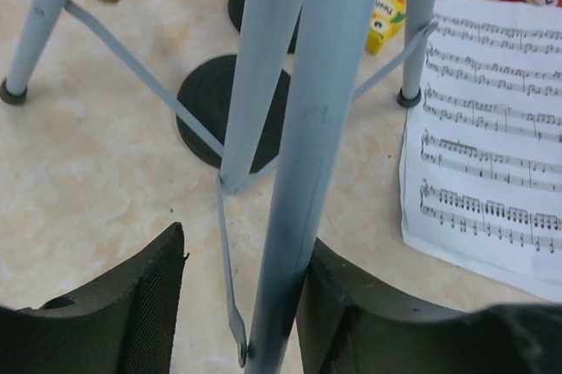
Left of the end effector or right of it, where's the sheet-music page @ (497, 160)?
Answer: Right!
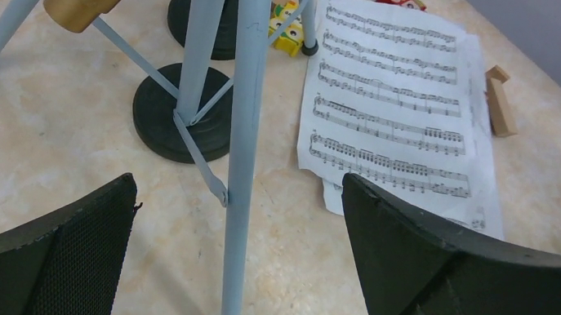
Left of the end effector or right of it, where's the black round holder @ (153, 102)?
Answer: Left!
